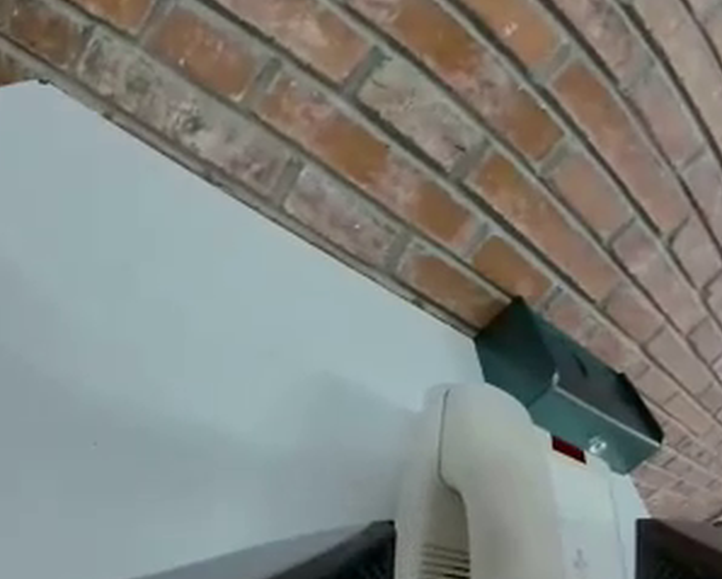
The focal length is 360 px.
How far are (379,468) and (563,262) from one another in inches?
11.70

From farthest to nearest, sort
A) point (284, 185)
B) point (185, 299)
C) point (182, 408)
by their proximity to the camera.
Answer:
point (284, 185)
point (185, 299)
point (182, 408)

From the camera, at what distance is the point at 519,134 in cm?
31.3

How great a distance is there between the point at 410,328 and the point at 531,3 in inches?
12.66

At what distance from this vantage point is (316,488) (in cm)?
20.4

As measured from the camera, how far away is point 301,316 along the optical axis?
312 millimetres

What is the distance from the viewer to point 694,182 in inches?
11.70

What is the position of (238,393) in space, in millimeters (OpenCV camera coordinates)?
(-77, 61, 232)

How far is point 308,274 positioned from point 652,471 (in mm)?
854

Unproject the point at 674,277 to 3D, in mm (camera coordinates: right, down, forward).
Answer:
(395, -30, 358)

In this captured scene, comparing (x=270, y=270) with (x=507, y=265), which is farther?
(x=507, y=265)

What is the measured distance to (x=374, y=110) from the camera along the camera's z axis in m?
0.323

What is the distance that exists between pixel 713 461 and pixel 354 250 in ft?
3.419

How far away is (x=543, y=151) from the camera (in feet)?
1.038

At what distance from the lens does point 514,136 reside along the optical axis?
31.5 cm

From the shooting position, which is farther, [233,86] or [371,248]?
[371,248]

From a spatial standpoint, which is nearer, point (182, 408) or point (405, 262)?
point (182, 408)

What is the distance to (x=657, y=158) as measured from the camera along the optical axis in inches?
11.60

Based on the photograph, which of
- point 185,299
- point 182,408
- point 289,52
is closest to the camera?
point 182,408

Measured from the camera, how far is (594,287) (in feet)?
1.239

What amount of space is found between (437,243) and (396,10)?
0.704 feet

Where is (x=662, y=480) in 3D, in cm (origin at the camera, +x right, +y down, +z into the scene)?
(71.4, 48.5, 61.7)

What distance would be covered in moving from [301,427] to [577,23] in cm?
39.1
